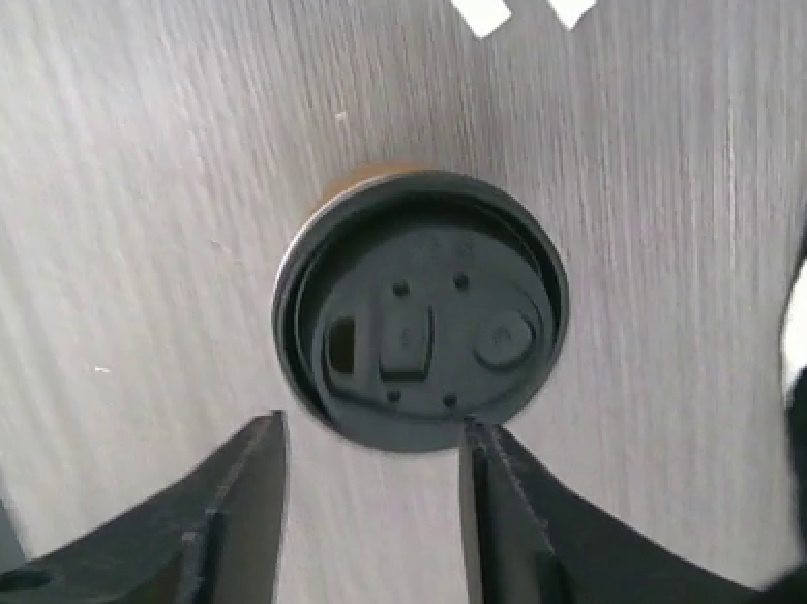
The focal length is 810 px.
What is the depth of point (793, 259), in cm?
35.7
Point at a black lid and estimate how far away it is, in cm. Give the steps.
Location: (423, 286)
Opposite edges: (274, 311), (565, 311)
Span in pixels = 565 - 274 = 291 px
True span ≈ 8.7 cm
Distance = focal length · true span / span in pixels = 810 · 8.7 / 291 = 24.2 cm
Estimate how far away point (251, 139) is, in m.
0.31
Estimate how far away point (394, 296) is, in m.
0.23
